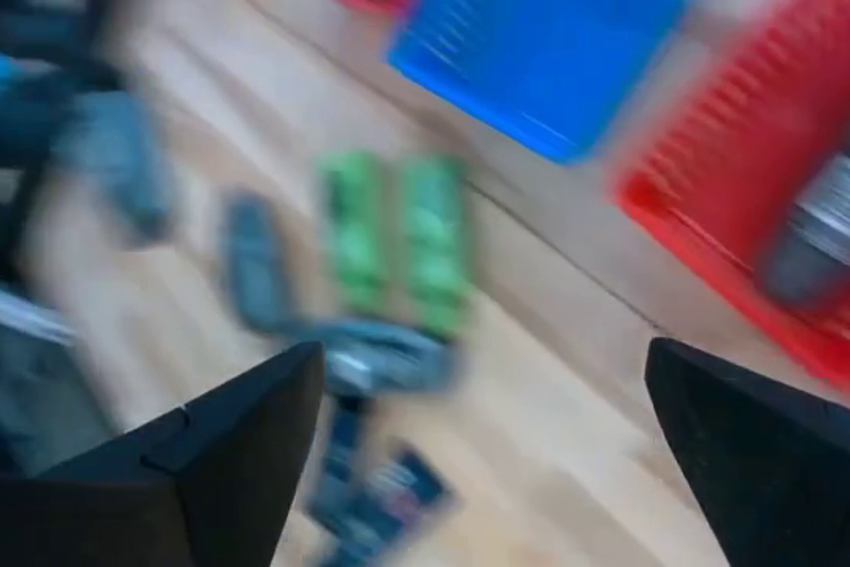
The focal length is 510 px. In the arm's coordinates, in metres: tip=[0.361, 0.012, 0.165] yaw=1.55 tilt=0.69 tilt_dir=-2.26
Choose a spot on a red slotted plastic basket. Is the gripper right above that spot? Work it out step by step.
Red slotted plastic basket: at (761, 126)
Going straight down, the gripper lands at: (656, 333)
Offset right in the image ≈ 0.046 m
Offset up in the image ≈ 0.095 m
Image right, in the arm's axes = (cos(yaw), sin(yaw)) = (cos(1.55), sin(1.55)) = (0.021, 1.000)
Image up, in the arm's axes = (-sin(yaw), cos(yaw)) = (-1.000, 0.021)
Move = offset right · image right + offset up · image up = 0.046 · (0.021, 1.000) + 0.095 · (-1.000, 0.021) = (-0.094, 0.048) m
Target = tip + move = (0.361, 0.012) + (-0.094, 0.048) = (0.267, 0.060) m
Distance to move = √((-0.094)² + 0.048²) = 0.106 m
Lined up (within 0.02 m)? 0.106 ≥ 0.02, so no
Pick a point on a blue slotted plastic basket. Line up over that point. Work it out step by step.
Blue slotted plastic basket: at (534, 62)
Going straight down, the gripper lands at: (656, 333)
Offset right in the image ≈ -0.060 m
Offset up in the image ≈ 0.148 m
Image right, in the arm's axes = (cos(yaw), sin(yaw)) = (cos(1.55), sin(1.55)) = (0.021, 1.000)
Image up, in the arm's axes = (-sin(yaw), cos(yaw)) = (-1.000, 0.021)
Move = offset right · image right + offset up · image up = -0.060 · (0.021, 1.000) + 0.148 · (-1.000, 0.021) = (-0.149, -0.057) m
Target = tip + move = (0.361, 0.012) + (-0.149, -0.057) = (0.212, -0.045) m
Distance to move = √((-0.149)² + (-0.057)²) = 0.160 m
Already lined up (within 0.02 m)? 0.160 ≥ 0.02, so no
